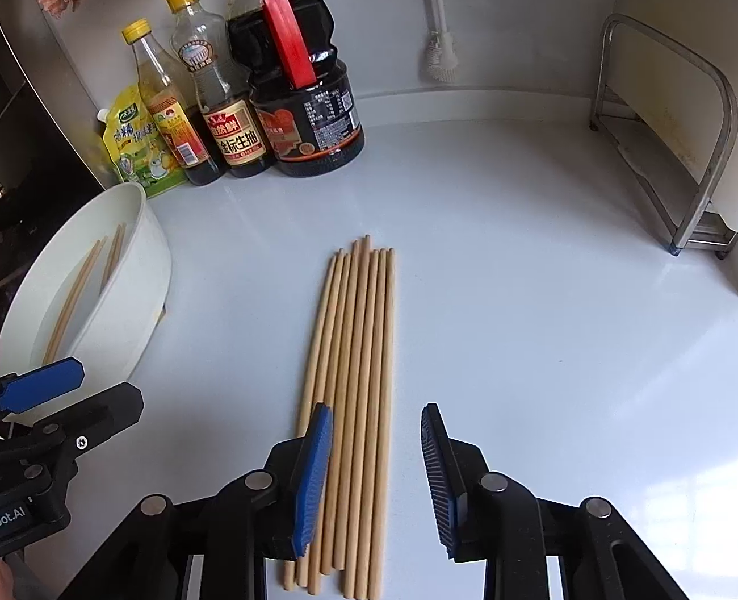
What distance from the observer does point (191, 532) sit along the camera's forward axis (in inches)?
2.32

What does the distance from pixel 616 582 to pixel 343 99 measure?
1.208 ft

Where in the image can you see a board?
[675, 119]

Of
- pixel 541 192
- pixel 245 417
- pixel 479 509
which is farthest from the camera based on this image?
pixel 541 192

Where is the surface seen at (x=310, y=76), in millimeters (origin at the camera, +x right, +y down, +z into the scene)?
(-51, -198, 260)

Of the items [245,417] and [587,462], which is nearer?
[587,462]

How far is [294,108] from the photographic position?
28.1 cm

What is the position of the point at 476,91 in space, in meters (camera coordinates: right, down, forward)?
(0.121, -0.243, 0.337)

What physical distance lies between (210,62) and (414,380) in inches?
13.68

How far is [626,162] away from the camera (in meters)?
0.256

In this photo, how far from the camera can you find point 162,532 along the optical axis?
0.172 feet

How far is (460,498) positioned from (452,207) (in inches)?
9.97

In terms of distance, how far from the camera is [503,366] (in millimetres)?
198

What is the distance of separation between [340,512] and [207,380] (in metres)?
0.138

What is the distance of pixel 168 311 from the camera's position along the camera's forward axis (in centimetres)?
28.6

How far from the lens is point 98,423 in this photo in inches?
3.69

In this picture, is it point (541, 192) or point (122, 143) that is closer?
point (541, 192)

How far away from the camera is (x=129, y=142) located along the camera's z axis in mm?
379
